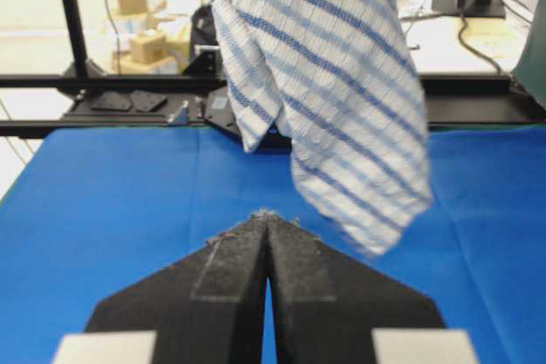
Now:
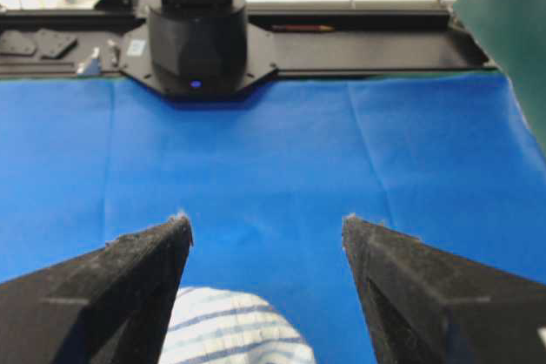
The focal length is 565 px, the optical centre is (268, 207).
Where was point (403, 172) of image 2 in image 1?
[470, 208]
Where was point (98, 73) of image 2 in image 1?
[186, 122]
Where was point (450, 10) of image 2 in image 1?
[510, 75]
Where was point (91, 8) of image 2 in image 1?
[179, 74]
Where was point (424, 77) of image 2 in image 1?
[488, 129]
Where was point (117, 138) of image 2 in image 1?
[202, 174]
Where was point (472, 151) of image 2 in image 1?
[538, 192]
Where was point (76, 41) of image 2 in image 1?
[166, 99]
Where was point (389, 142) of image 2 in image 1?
[455, 182]
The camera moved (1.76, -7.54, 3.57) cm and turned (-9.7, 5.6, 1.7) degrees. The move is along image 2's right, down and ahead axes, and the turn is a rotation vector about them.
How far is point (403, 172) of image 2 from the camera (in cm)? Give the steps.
In image 1: (470, 208)
Lens distortion: small
Without the rotation = (470, 208) rotated by (9.7, -5.6, -1.7) degrees = (411, 108)
Shift in y = 108 - 172 = -64 px
Pixels from centre = 108 - 207 = -99 px
Depth = (focal length * move down - pixels from centre * move ahead) / shift = (565 * (-7.54) - (-99) * 3.57) / (-64) = (-4260.1 - (-353.43)) / (-64) = -3906.67 / (-64) = 61.0 cm
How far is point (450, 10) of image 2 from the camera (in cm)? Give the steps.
In image 1: (510, 75)
Lens distortion: small
Without the rotation = (510, 75) rotated by (9.7, -5.6, -1.7) degrees = (453, -31)
Shift in y = -31 - 10 = -41 px
Pixels from centre = -31 - 207 = -238 px
Depth = (focal length * move down - pixels from centre * move ahead) / shift = (565 * (-7.54) - (-238) * 3.57) / (-41) = (-4260.1 - (-849.66)) / (-41) = -3410.44 / (-41) = 83.2 cm
